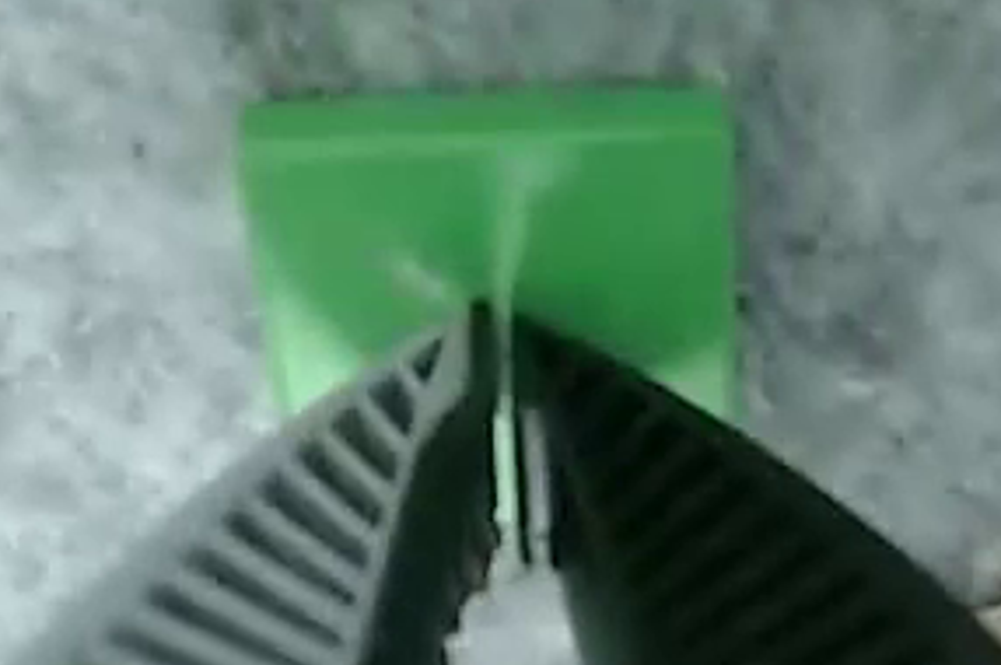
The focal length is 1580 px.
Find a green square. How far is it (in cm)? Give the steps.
Pixel: (575, 208)
Endpoints: (253, 252), (733, 252)
Size in the image = 733 - 253 = 480 px
Actual size ≈ 3.4 cm
Depth = focal length · actual size / size in the image = 1580 · 3.4 / 480 = 11.2 cm
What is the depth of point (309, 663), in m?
0.09
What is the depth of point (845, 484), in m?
0.12
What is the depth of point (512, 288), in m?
0.11
